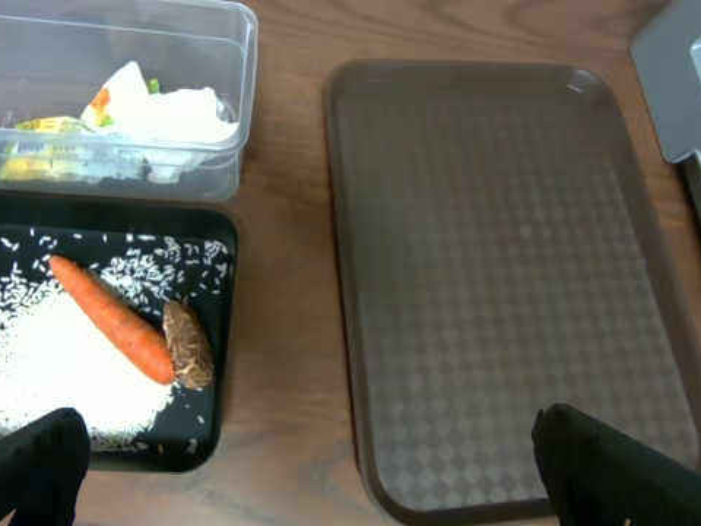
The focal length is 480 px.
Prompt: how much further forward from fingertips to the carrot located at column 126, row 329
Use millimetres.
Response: 214 millimeters

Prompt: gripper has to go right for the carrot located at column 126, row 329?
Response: No

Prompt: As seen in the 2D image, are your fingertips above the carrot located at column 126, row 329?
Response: No

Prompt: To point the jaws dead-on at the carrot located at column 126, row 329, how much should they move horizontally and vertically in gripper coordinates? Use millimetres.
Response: Left: 134 millimeters, down: 121 millimeters

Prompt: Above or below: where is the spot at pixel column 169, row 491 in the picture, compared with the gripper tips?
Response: Below

